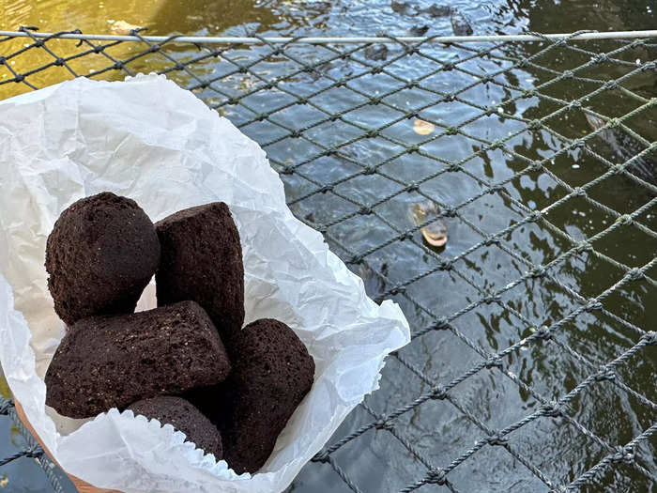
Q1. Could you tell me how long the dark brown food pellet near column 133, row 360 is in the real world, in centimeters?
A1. 6.0 centimetres

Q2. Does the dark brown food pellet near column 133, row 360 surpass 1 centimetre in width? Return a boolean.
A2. True

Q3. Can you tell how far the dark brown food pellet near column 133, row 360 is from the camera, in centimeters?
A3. 36.3 centimetres

